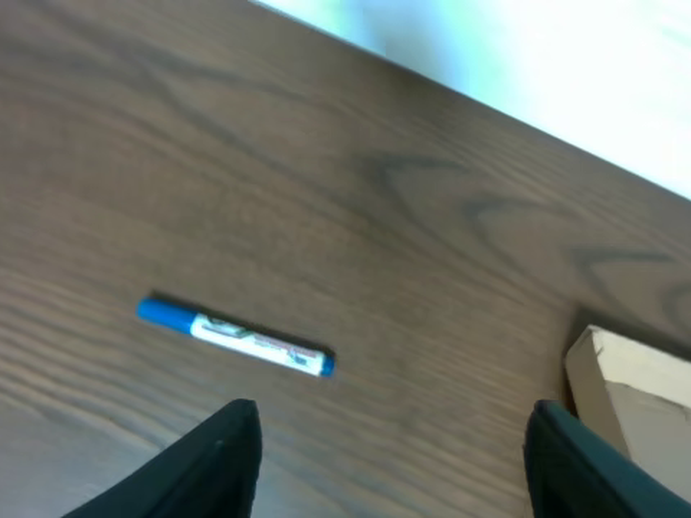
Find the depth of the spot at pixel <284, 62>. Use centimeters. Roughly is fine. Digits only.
40
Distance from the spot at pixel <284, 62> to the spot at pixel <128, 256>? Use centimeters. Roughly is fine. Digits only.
20
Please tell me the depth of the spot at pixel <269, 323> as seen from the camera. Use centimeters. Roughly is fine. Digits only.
35
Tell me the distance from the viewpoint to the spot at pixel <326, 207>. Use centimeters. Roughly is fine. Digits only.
38
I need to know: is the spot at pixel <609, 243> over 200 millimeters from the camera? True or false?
true
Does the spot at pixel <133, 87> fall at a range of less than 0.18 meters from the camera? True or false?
false
